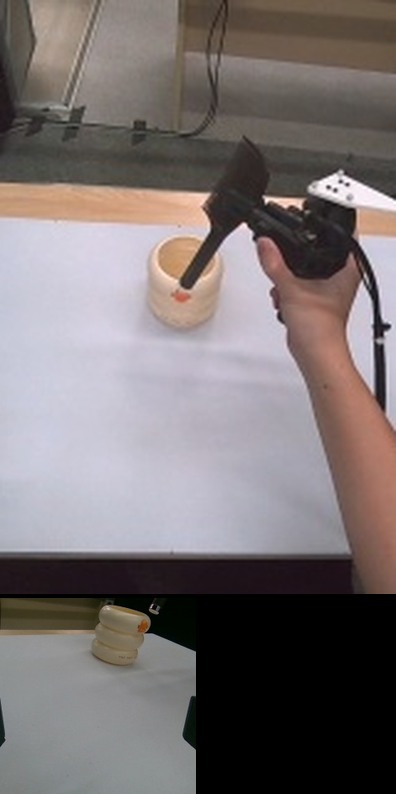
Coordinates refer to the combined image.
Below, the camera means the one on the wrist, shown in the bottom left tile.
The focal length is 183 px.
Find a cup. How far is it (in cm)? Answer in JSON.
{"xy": [119, 636], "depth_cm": 34.0}
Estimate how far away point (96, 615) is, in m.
1.831
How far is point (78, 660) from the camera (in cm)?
35.6
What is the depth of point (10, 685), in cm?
24.5
